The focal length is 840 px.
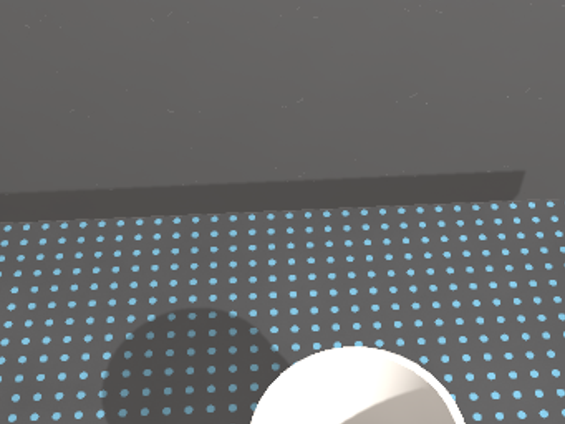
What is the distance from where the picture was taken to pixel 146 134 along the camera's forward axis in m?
0.70

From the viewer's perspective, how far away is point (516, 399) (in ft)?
1.21

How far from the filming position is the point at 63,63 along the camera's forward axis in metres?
0.64

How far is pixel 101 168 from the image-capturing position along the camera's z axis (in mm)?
729

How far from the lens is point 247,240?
427mm

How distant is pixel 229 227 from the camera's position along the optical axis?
43.2 cm

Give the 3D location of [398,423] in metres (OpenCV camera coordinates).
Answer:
(0.044, 0.080, 0.317)

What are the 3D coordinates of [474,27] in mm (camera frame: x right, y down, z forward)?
(141, -136, 622)

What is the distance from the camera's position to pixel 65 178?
73.7 cm

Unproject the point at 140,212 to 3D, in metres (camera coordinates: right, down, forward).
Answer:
(-0.131, 0.001, 0.778)

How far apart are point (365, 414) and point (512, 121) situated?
0.44m

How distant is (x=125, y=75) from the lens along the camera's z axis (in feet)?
2.13

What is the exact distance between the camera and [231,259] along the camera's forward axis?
0.42m
